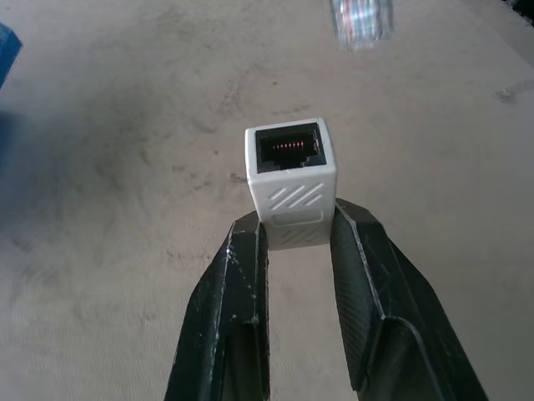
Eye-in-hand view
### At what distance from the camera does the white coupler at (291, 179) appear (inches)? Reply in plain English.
The distance from the camera to the white coupler at (291, 179) is 3.1 in.

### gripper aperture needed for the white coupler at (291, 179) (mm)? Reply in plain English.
For the white coupler at (291, 179), the width is 21 mm.

